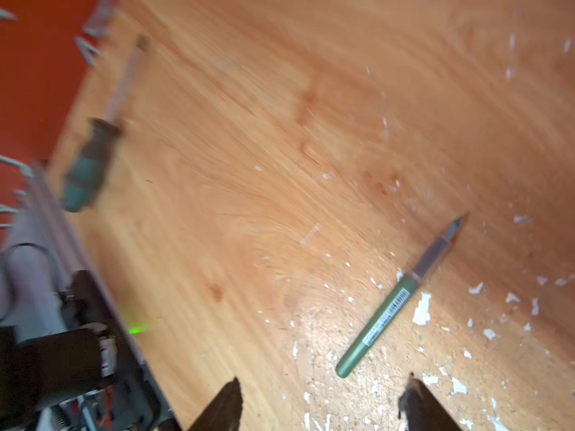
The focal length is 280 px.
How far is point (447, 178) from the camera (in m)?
0.173
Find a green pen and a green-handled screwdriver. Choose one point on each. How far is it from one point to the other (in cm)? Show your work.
Green pen: pixel (390, 309), depth: about 17.4 cm
Green-handled screwdriver: pixel (88, 170), depth: about 31.8 cm
Gap across the image: about 33.6 cm
Depth gap = 31.8 - 17.4 = 14.4 cm
Straight-line distance = sqrt(gap across the image^2 + depth gap^2) = sqrt(33.6^2 + 14.4^2) = 36.6 cm
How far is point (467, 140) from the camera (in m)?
0.169
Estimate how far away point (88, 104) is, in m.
0.364
